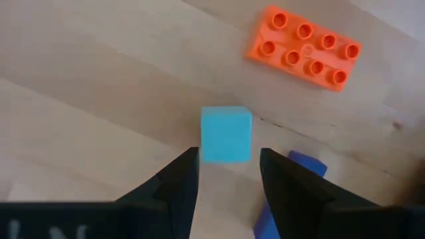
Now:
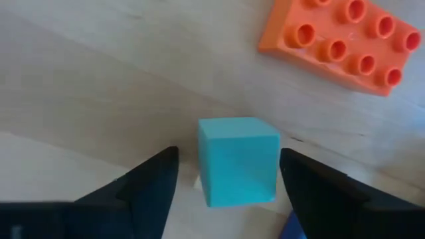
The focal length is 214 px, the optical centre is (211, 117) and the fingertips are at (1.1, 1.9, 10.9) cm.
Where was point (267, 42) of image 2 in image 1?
[247, 53]
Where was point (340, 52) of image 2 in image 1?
[297, 59]
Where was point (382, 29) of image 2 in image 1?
[328, 43]
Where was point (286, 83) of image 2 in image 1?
[264, 82]
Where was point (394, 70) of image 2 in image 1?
[339, 72]
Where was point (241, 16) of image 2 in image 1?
[230, 35]
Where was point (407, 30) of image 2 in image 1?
[347, 43]
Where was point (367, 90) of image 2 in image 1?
[323, 87]
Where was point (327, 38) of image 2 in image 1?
[286, 49]
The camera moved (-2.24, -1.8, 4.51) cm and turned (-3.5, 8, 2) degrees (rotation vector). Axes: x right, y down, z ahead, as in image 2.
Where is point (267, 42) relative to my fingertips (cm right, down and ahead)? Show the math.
Same point in image 1: (247, 53)
Lens distortion: small
Corrected for the turn = (247, 53) rotated by (3.5, -8, -2) degrees = (215, 39)
Shift in x = 215 − 267 = -52 px
Pixels from centre = 215 − 211 = 4 px
Depth = (focal length × move right − pixels from centre × move ahead) / shift = (214 × (-2.24) − 4 × 4.51) / (-52) = (-479.36 − 18.04) / (-52) = -497.4 / (-52) = 9.6 cm
Right of the camera = (x − centre x) × depth / focal length = (267 − 211) × 9.6 / 214 = 2.5 cm
Down from the camera = (y − centre y) × depth / focal length = (42 − 117) × 9.6 / 214 = -3.4 cm
Offset = (right, down, depth) − fingertips = (2.5, -3.4, 9.6) − (1.1, 1.9, 10.9) = (1.4, -5.3, -1.3) cm
Is that point where the fingertips would close? no
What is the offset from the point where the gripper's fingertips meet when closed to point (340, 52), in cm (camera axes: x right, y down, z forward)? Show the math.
Same point in image 1: (297, 59)
Lens distortion: small
Corrected for the turn = (297, 59) rotated by (3.5, -8, -2) degrees = (263, 45)
Shift in x = 263 − 340 = -77 px
Pixels from centre = 263 − 211 = 52 px
Depth = (focal length × move right − pixels from centre × move ahead) / shift = (214 × (-2.24) − 52 × 4.51) / (-77) = (-479.36 − 234.52) / (-77) = -713.88 / (-77) = 9.3 cm
Right of the camera = (x − centre x) × depth / focal length = (340 − 211) × 9.3 / 214 = 5.6 cm
Down from the camera = (y − centre y) × depth / focal length = (52 − 117) × 9.3 / 214 = -2.8 cm
Offset = (right, down, depth) − fingertips = (5.6, -2.8, 9.3) − (1.1, 1.9, 10.9) = (4.5, -4.7, -1.6) cm
Is that point where the fingertips would close? no
